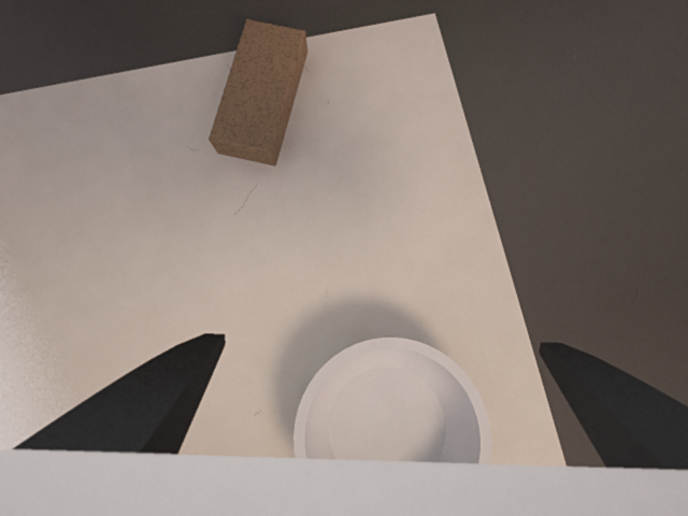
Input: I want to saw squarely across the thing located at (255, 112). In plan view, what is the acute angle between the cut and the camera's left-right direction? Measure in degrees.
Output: 14 deg
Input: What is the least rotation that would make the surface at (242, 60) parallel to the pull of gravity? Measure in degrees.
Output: 90 deg
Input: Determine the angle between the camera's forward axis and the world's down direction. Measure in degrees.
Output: 12 deg
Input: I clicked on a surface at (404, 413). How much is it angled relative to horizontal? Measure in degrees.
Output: 0 deg
